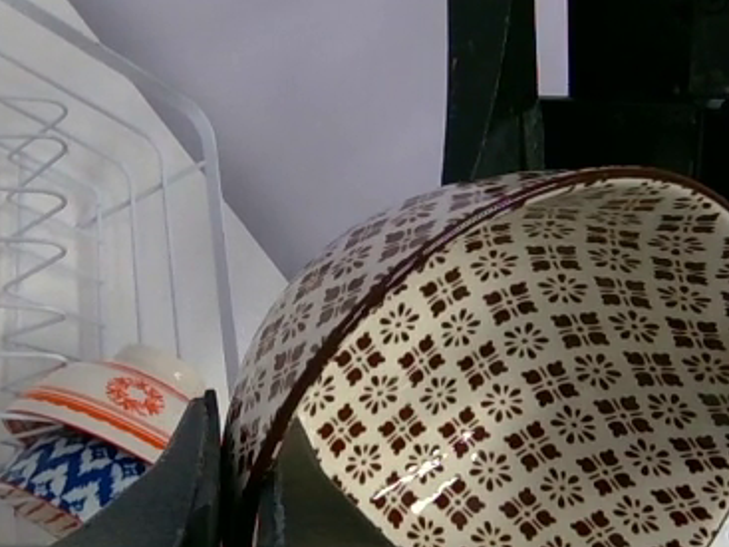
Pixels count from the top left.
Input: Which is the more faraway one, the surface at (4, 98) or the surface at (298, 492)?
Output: the surface at (4, 98)
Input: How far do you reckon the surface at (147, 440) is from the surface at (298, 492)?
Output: roughly 9.7 in
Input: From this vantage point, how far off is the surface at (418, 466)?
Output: roughly 7.1 in
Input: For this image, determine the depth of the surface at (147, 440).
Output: roughly 12.7 in
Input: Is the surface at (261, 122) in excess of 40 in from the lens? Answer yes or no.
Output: no
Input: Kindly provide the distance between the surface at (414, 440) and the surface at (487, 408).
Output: roughly 0.8 in
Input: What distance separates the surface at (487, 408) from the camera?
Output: roughly 7.2 in
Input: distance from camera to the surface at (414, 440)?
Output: roughly 7.0 in
